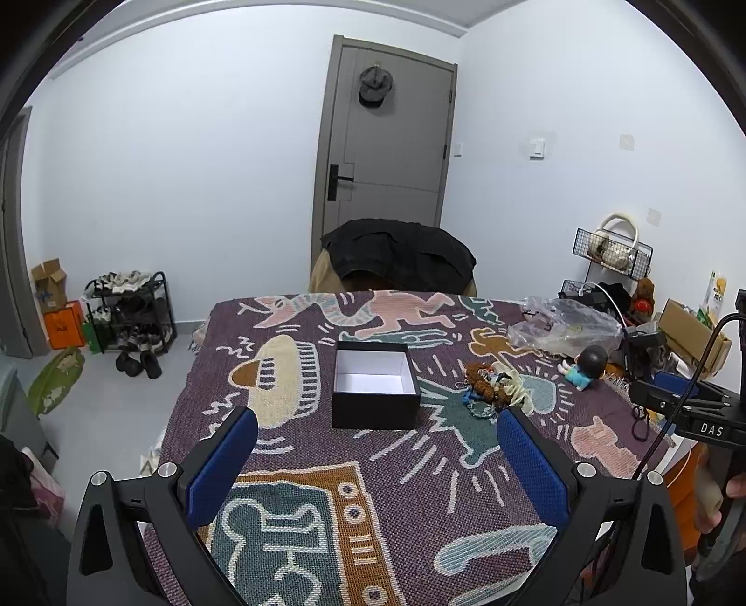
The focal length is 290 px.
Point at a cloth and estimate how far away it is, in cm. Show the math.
Pixel: (418, 257)
Edge pixels: (321, 241), (474, 266)
Size in the image = sqrt((474 - 321)**2 + (266 - 241)**2) = 155 px
Physical size ~ 49.2 cm
Distance = focal length * physical size / size in the image = 290 * 49.2 / 155 = 92.1 cm
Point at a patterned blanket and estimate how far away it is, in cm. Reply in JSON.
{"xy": [425, 516], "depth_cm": 23.5}
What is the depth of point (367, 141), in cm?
151.9
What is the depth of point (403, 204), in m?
1.797
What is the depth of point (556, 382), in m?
0.455
